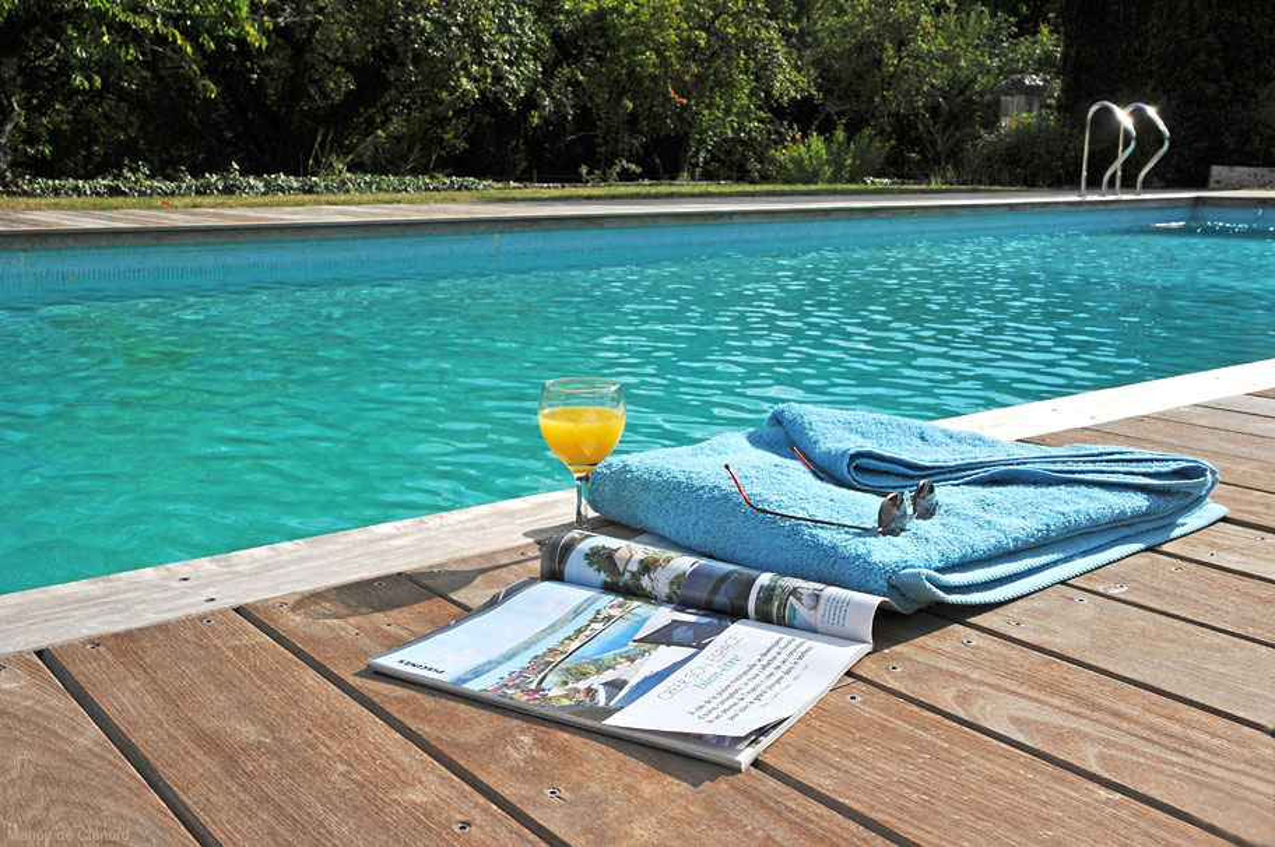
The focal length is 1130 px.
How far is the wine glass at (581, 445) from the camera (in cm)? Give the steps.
Opposite edges: (581, 377), (581, 528)
Actual size ≈ 20.9 cm
Apparent size = 528 - 377 = 151 px
Distance from the camera = focal length · actual size / apparent size = 1130 · 20.9 / 151 = 156.4 cm
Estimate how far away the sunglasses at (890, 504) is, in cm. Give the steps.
Opposite edges: (724, 468), (936, 514)
Actual size ≈ 31.0 cm
Apparent size = √((936 - 724)² + (514 - 468)²) = 217 px
Distance from the camera = focal length · actual size / apparent size = 1130 · 31.0 / 217 = 161.4 cm
